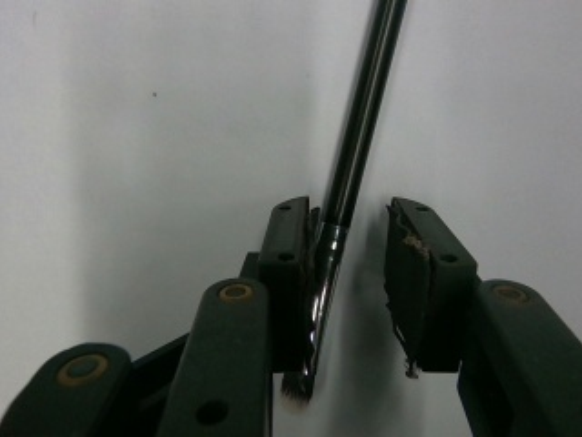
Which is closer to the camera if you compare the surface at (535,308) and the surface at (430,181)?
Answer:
surface at (535,308)
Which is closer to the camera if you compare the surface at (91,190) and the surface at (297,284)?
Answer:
surface at (297,284)
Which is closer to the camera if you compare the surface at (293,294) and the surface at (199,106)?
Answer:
surface at (293,294)
